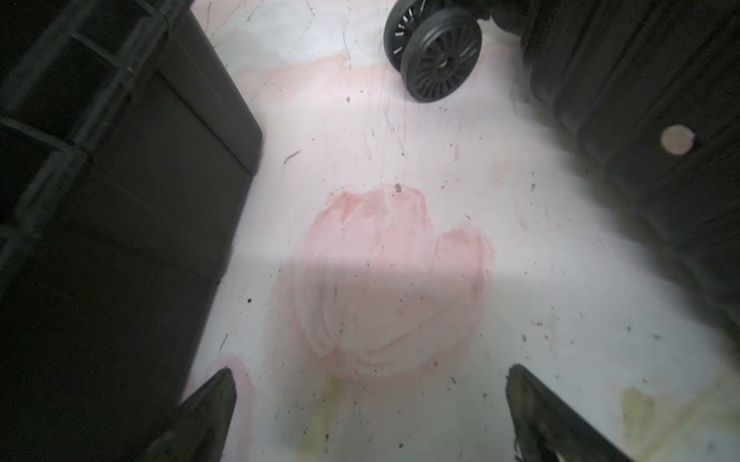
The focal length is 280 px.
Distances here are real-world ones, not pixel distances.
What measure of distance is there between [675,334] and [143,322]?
23.1cm

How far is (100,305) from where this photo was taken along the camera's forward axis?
10.4 cm

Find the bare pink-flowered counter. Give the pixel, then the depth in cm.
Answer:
(366, 158), 18.3 cm

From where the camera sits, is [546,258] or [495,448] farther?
[546,258]

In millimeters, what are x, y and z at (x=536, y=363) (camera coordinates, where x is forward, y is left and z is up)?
(124, -75, -56)

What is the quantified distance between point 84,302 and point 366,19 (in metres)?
0.258

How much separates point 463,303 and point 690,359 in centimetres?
9.2

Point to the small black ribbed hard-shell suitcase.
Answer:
(665,158)

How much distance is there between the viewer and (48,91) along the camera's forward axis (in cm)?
8.5

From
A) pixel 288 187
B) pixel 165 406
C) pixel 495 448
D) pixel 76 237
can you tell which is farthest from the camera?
pixel 288 187

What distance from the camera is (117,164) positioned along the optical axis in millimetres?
106

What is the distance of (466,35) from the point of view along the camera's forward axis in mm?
167

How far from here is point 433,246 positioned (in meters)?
0.153

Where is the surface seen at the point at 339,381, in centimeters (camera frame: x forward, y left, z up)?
(13.7, 1.5, -7.0)

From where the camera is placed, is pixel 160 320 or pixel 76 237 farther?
pixel 160 320

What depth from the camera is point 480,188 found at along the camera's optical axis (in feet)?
0.524

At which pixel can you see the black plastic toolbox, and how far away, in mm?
[111, 201], 104 mm

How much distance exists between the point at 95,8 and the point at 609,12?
18.8cm

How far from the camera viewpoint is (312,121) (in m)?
0.204

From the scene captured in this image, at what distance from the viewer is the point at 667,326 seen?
11.9 centimetres
